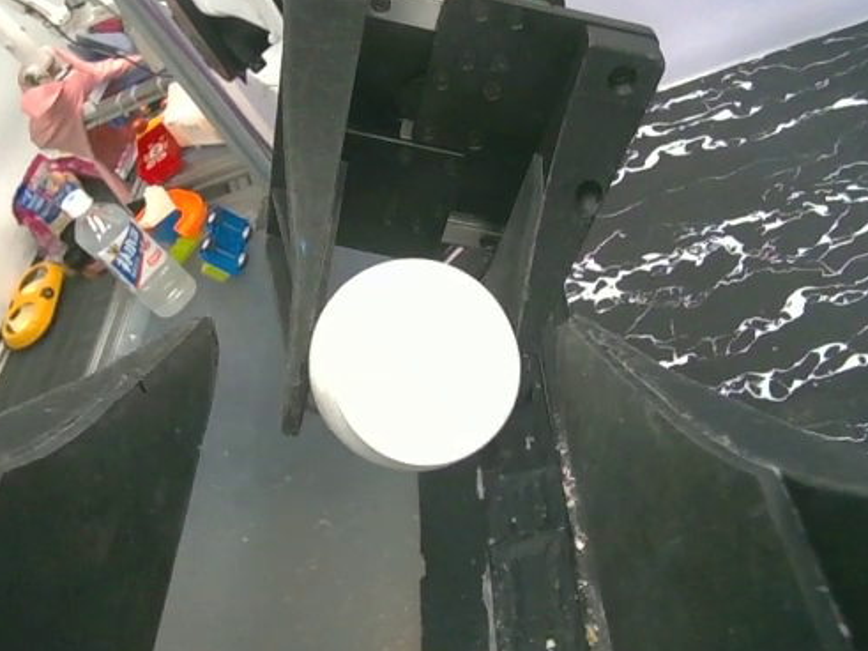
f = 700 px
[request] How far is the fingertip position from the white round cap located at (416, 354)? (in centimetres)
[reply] From the fingertips, the distance to the white round cap located at (416, 354) comes to 0.9 centimetres.
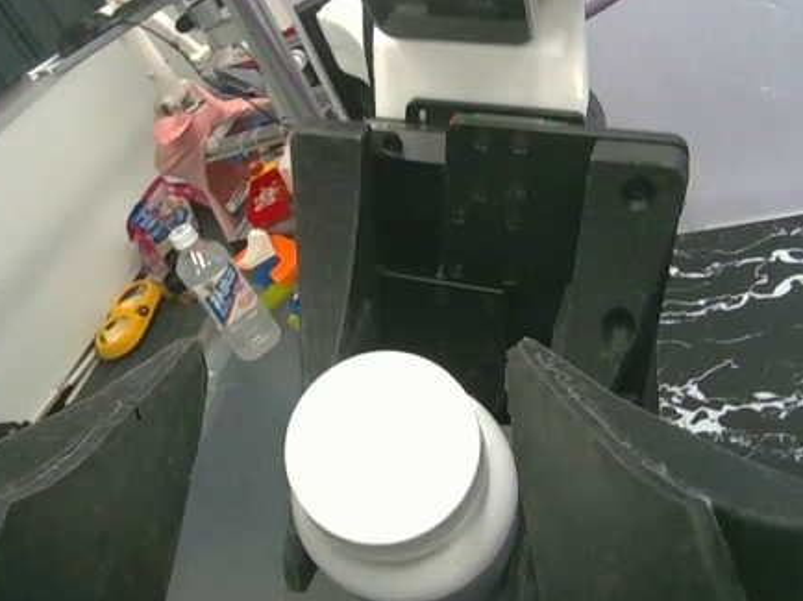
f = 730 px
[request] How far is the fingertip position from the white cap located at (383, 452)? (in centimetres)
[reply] From the fingertips, the distance to the white cap located at (383, 452) comes to 2.1 centimetres.
